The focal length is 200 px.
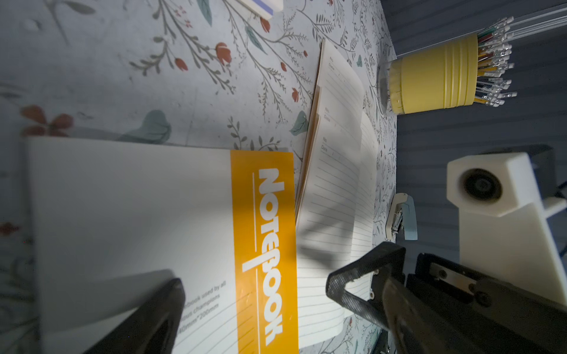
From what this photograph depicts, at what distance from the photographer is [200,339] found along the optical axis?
107mm

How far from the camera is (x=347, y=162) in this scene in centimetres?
25.3

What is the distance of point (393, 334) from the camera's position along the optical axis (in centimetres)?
8.7

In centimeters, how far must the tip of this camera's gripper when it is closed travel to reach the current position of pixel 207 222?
5.3

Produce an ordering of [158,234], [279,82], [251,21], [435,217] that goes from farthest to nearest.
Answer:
[435,217], [279,82], [251,21], [158,234]

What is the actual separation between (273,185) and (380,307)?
0.404ft

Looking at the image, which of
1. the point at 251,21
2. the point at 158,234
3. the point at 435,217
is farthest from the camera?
the point at 435,217

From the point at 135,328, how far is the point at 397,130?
31.38 inches

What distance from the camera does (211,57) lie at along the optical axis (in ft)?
0.375

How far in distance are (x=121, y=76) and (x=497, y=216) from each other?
201 millimetres

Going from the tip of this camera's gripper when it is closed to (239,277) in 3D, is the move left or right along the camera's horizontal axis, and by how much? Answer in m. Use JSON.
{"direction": "left", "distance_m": 0.028}

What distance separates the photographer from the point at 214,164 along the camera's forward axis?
11.5 centimetres

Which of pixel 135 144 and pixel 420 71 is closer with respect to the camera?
pixel 135 144

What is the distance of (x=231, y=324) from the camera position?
0.123m

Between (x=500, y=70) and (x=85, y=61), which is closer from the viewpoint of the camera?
(x=85, y=61)

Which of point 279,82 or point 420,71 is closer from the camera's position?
point 279,82

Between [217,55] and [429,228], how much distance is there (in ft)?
2.407

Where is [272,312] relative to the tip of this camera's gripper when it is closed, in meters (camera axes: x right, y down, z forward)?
(-0.009, 0.046, 0.055)

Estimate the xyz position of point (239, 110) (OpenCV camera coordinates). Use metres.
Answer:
(-0.028, -0.041, 0.131)

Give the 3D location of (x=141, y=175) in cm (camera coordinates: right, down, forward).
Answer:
(-6.2, -0.1, 8.7)

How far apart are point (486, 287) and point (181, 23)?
0.221 meters

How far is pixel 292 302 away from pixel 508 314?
0.134 m

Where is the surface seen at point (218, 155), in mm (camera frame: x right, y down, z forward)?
(-38, -12, 117)

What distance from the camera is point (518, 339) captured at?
0.341 ft

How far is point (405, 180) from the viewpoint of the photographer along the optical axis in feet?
2.190

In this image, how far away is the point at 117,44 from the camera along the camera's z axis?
8.1cm

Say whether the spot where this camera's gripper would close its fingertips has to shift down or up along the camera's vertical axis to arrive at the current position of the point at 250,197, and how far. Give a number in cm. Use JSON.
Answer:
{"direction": "up", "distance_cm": 3.7}
